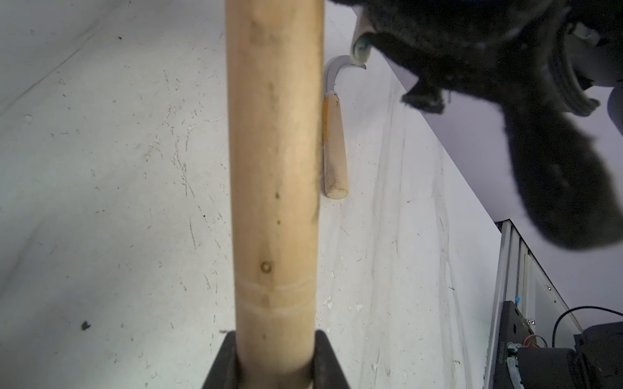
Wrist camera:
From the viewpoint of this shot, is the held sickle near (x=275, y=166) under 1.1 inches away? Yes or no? No.
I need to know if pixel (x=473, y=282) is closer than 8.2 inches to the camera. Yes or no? No.
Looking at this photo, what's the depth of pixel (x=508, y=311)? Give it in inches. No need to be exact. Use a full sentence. The camera sees pixel (x=508, y=311) at a depth of 17 inches.
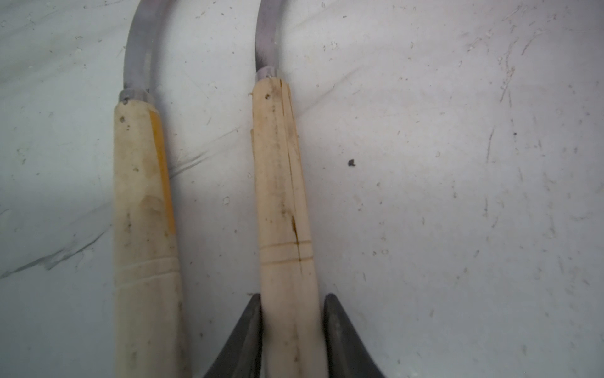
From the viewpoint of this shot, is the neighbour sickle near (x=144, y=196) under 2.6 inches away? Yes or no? No.
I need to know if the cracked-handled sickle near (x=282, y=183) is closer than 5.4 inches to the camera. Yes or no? Yes.
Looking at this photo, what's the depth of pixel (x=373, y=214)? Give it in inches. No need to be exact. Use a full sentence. The camera sees pixel (x=373, y=214) at a depth of 4 inches.
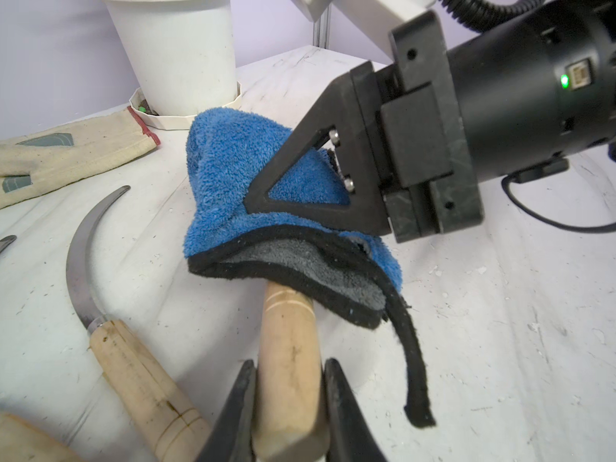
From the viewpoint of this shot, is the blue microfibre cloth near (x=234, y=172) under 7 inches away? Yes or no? Yes.
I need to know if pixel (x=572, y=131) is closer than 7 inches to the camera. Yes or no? Yes.
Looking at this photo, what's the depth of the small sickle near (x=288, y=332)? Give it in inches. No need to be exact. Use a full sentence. The camera sees the small sickle near (x=288, y=332) at a depth of 4 inches.
